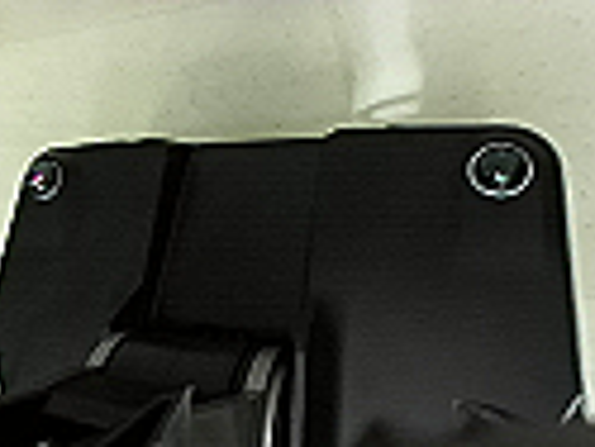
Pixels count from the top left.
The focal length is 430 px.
1. Compare pixel (383,382) with pixel (302,26): which one is closer to the camera? Answer in a sentence.
Between pixel (383,382) and pixel (302,26), the lens is nearest to pixel (383,382).
2. Calculate the distance from pixel (130,301) to pixel (145,68). A rough figure will do. Answer in a sentence.
The direct distance between pixel (130,301) and pixel (145,68) works out to 604 millimeters.
3. Now find how far pixel (402,244) is from pixel (364,320). A rough figure will do. Answer in a sentence.
The actual distance between pixel (364,320) and pixel (402,244) is close to 82 millimeters.
4. How far apart, point to point, are pixel (302,26) and pixel (383,382)? A rough figure will do. Answer in a sentence.
Measured in 3D, the distance from pixel (302,26) to pixel (383,382) is 680 millimeters.
5. is pixel (373,325) more distant from the lens than pixel (145,68)
no
